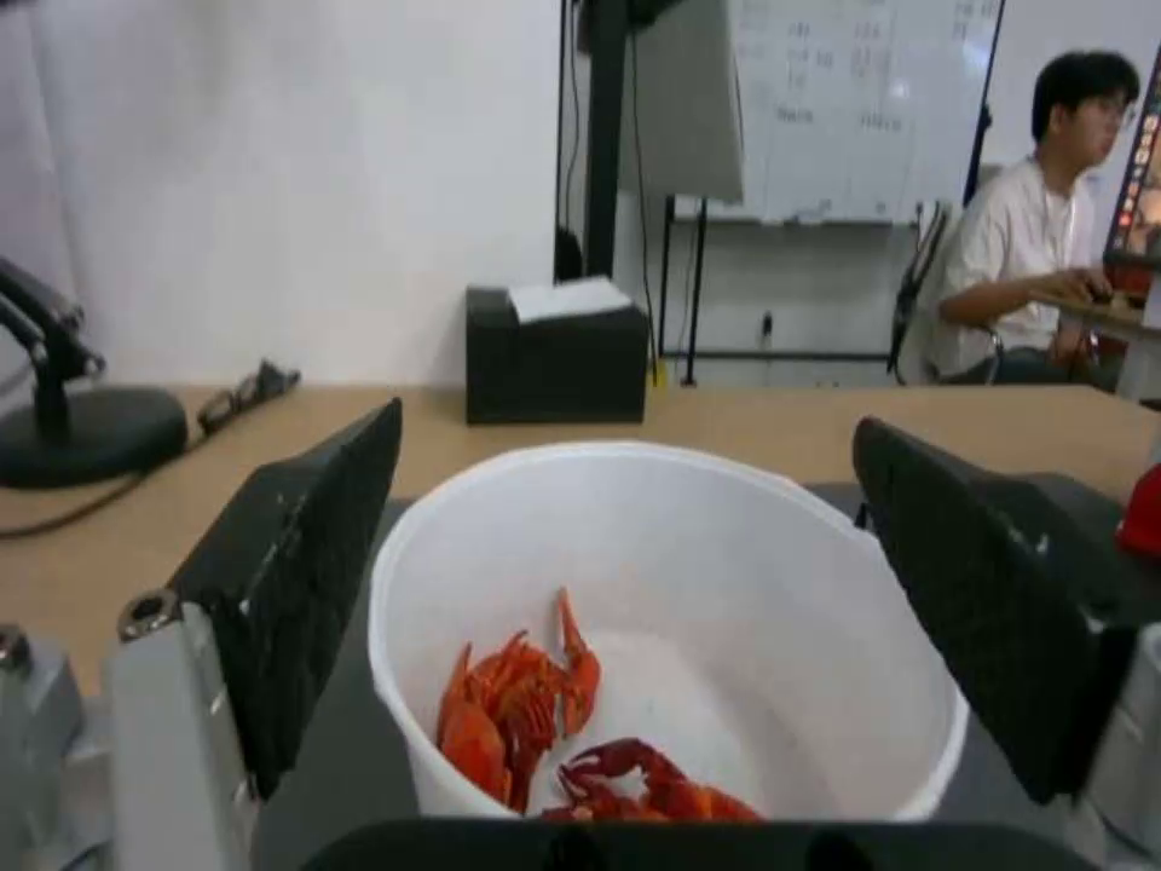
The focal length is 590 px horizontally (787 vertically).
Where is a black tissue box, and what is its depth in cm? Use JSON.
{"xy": [570, 370], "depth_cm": 65.8}
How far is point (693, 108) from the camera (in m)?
1.692
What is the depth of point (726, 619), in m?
0.328
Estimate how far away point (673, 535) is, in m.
0.348
